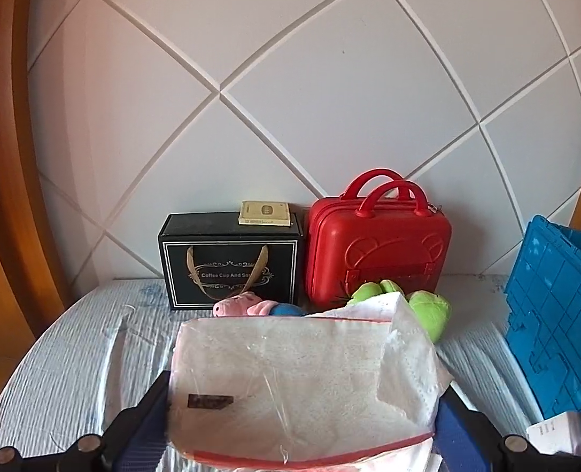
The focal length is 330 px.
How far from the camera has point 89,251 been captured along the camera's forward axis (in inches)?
28.75

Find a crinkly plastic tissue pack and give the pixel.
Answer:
(301, 384)

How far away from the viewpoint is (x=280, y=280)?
25.88 inches

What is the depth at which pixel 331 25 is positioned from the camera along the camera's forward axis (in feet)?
1.841

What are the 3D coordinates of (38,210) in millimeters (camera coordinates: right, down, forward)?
(-565, -83, 582)

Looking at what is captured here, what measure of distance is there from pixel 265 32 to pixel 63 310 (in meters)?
0.784

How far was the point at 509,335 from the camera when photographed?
60.1cm

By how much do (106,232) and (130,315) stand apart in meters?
0.221

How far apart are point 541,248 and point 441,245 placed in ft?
0.699

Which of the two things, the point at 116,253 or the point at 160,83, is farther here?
the point at 116,253

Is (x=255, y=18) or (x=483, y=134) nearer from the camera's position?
(x=255, y=18)

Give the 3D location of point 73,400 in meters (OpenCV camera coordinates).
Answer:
(-0.389, 0.270, 0.432)

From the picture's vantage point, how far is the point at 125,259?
754 mm

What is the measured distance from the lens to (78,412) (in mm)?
412

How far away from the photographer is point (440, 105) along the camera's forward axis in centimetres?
65.0

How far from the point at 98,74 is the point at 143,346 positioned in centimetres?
57.4

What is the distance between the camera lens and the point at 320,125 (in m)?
0.661

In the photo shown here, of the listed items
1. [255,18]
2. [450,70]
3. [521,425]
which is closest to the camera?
[521,425]
